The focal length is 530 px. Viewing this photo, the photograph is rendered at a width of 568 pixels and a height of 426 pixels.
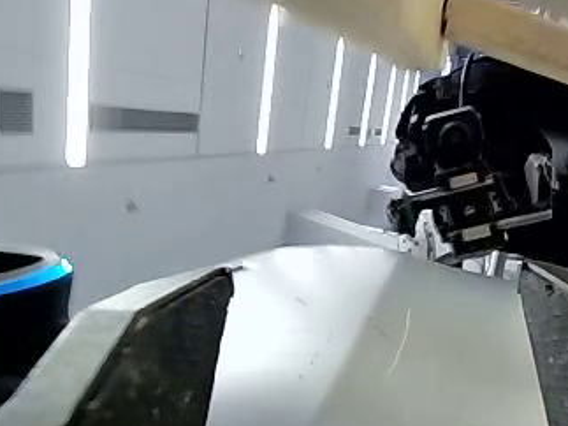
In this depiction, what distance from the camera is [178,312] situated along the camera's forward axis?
0.081m

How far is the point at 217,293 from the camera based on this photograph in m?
0.096

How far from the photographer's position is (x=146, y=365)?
2.80 inches

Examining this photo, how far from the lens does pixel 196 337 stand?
3.43 inches

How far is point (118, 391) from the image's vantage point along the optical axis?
6.5 centimetres
